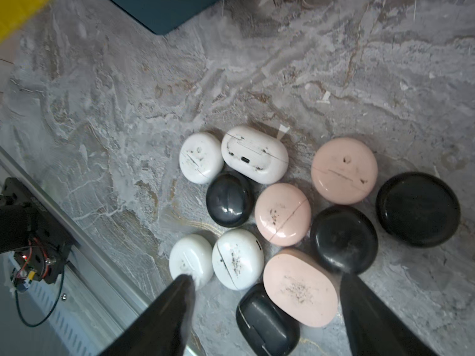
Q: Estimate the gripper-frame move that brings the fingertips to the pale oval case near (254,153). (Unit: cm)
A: Left by 1.4 cm, up by 1.4 cm, forward by 10.6 cm
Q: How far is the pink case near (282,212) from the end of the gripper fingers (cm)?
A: 8.2 cm
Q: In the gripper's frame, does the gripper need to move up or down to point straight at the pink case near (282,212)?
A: Down
